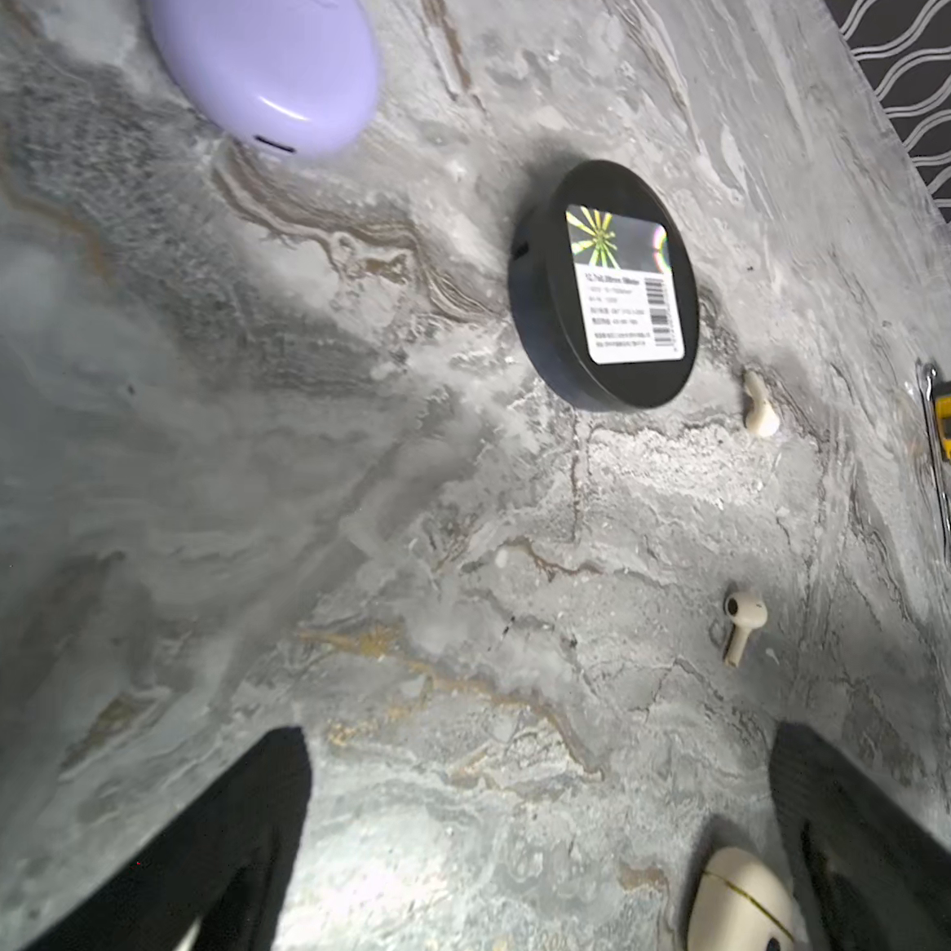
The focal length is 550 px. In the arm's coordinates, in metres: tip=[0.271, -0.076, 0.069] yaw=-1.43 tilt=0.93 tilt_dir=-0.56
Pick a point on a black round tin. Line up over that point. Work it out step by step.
Black round tin: pixel (601, 285)
Spot straight below the gripper: (388, 698)
Offset right in the image ≈ 0.057 m
Offset up in the image ≈ 0.117 m
Image right, in the arm's axes = (cos(yaw), sin(yaw)) = (cos(-1.43), sin(-1.43)) = (0.140, -0.990)
Image up, in the arm's axes = (-sin(yaw), cos(yaw)) = (0.990, 0.140)
Move = offset right × image right + offset up × image up = 0.057 × (0.140, -0.990) + 0.117 × (0.990, 0.140) = (0.124, -0.040) m
New position = tip + move = (0.271, -0.076) + (0.124, -0.040) = (0.395, -0.116) m
Length of the move = √(0.124² + (-0.040)²) = 0.130 m
Lined up before the move (within 0.02 m)? 0.130 ≥ 0.02, so no
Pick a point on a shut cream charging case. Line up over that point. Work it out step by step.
Shut cream charging case: pixel (742, 912)
Spot straight below the gripper: (388, 698)
Offset right in the image ≈ 0.134 m
Offset up in the image ≈ -0.085 m
Image right, in the arm's axes = (cos(yaw), sin(yaw)) = (cos(-1.43), sin(-1.43)) = (0.140, -0.990)
Image up, in the arm's axes = (-sin(yaw), cos(yaw)) = (0.990, 0.140)
Move = offset right × image right + offset up × image up = 0.134 × (0.140, -0.990) + (-0.085) × (0.990, 0.140) = (-0.065, -0.145) m
New position = tip + move = (0.271, -0.076) + (-0.065, -0.145) = (0.206, -0.221) m
Length of the move = √((-0.065)² + (-0.145)²) = 0.159 m
Lined up before the move (within 0.02 m)? 0.159 ≥ 0.02, so no
